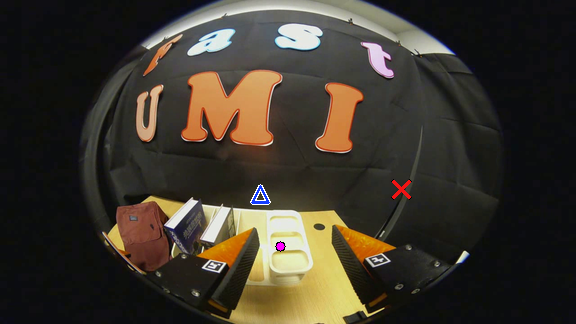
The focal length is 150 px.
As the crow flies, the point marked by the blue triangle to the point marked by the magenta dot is 33 cm.
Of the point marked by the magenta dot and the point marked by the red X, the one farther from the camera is the point marked by the red X.
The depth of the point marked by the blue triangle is 62 cm.
